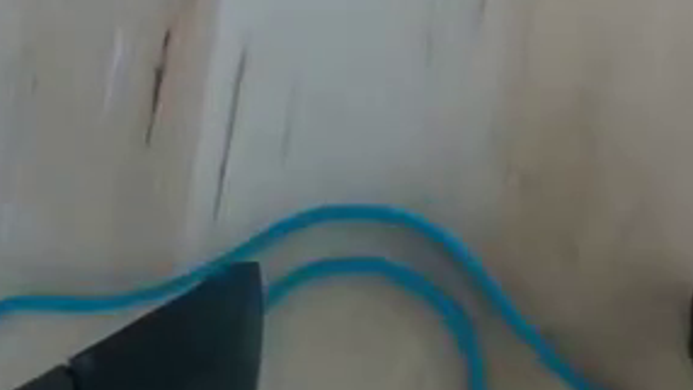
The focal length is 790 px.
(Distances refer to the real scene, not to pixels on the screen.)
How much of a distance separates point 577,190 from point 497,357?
25mm

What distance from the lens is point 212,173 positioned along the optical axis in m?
0.113

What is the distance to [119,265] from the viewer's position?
11.6 cm

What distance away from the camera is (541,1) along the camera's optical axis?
10.3 centimetres

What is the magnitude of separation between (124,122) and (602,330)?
0.072m

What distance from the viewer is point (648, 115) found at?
10.0 centimetres

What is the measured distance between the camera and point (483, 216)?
4.12 inches

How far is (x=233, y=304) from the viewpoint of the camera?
9.3 centimetres

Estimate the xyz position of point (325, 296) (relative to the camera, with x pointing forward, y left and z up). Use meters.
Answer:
(0.109, 0.003, -0.014)

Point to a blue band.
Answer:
(374, 267)

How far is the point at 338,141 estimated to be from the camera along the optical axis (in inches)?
4.28

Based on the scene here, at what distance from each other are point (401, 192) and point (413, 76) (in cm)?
1.6

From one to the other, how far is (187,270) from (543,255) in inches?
1.94

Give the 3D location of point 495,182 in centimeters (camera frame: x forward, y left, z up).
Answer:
(10.4, -2.0, 0.2)

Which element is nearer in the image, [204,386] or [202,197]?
[204,386]

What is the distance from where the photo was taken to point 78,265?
4.60 inches

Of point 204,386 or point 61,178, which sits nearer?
point 204,386
